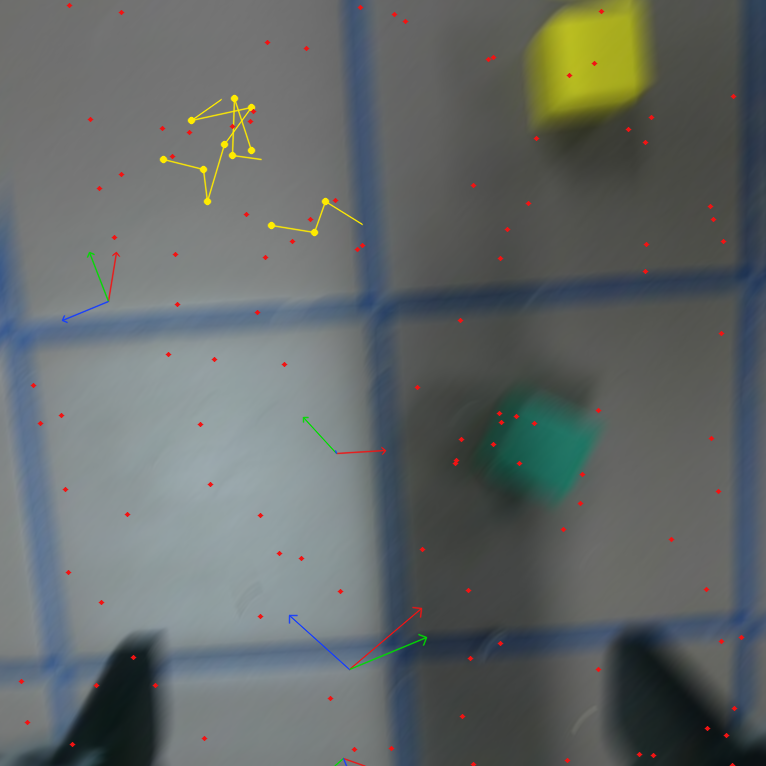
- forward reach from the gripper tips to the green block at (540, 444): 286 mm
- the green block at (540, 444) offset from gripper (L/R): right 116 mm
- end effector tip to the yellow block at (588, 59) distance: 375 mm
